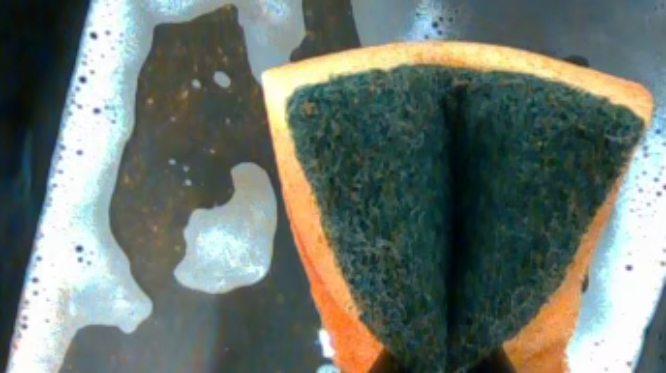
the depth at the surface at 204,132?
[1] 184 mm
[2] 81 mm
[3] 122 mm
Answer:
1
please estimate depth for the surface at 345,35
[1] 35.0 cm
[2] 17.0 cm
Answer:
2
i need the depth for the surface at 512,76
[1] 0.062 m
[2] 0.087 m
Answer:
2
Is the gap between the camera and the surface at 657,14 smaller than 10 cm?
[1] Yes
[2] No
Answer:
2
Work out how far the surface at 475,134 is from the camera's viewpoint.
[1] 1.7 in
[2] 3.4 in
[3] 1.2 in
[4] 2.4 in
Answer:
2
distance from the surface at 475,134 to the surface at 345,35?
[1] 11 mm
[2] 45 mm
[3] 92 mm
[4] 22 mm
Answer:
3
